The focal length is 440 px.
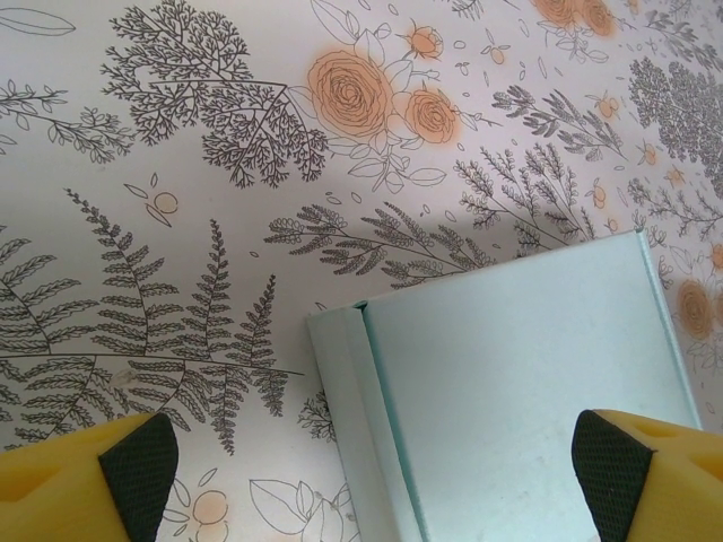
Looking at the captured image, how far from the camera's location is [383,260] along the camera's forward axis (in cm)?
18.2

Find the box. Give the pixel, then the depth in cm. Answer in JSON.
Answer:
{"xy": [520, 384], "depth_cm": 15.0}

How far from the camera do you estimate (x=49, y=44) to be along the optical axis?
139mm

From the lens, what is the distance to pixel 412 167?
7.76 inches

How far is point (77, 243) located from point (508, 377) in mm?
145

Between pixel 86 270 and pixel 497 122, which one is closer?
pixel 86 270

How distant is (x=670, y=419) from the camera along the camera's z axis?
0.185 meters

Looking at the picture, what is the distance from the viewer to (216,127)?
0.523ft

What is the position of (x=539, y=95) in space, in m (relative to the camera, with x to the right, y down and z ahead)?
(0.098, -0.099, 0.246)

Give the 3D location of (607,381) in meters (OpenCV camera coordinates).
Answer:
(0.095, 0.043, 0.171)

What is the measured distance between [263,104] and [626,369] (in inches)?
7.04

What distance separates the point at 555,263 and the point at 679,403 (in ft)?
0.298

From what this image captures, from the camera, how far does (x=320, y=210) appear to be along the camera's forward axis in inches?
6.80

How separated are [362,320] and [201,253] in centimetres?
6.2

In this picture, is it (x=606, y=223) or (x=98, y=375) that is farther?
(x=606, y=223)

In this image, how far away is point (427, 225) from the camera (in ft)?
0.642

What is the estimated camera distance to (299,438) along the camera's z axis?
0.508 ft

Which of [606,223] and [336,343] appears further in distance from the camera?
[606,223]
